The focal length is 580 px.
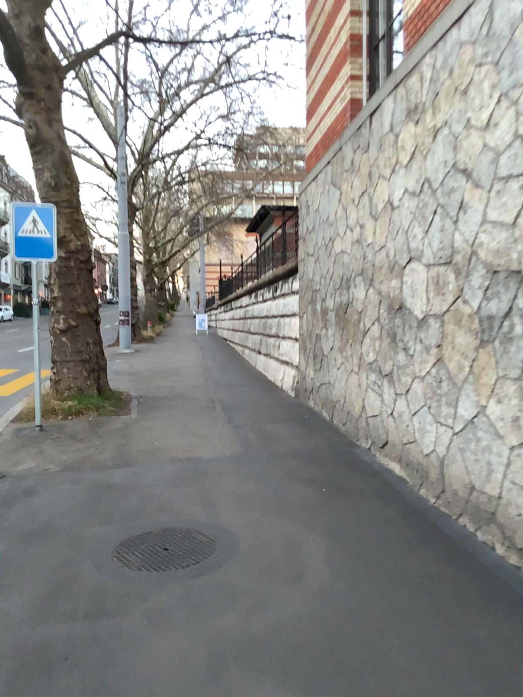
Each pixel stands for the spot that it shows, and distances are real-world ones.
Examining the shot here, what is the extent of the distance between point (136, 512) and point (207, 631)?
1760mm

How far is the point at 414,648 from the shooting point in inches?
103

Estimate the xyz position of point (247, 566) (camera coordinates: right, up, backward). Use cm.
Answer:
(-8, -136, -348)

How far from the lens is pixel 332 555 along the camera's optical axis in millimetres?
3596

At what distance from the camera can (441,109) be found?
14.3ft

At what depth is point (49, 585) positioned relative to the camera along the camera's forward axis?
3309 millimetres

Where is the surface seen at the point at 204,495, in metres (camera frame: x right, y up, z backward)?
(-0.47, -1.28, -4.77)

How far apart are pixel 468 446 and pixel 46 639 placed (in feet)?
9.37

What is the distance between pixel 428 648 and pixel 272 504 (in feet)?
6.69

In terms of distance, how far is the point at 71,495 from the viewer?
15.7 feet

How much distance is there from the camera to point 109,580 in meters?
3.36

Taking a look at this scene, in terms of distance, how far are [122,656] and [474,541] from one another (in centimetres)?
227

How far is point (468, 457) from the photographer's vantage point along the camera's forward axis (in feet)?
13.1

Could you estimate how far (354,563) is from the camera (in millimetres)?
3473

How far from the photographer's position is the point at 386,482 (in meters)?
4.98

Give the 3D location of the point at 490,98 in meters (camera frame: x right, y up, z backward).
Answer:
(1.44, 1.52, -3.60)
